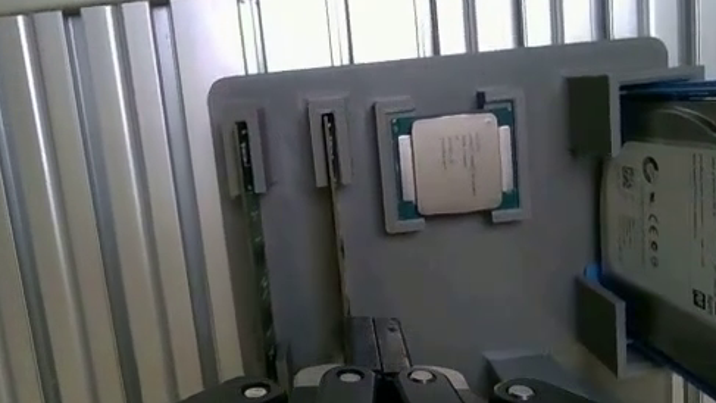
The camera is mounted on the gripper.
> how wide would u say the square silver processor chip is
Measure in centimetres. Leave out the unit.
3.7
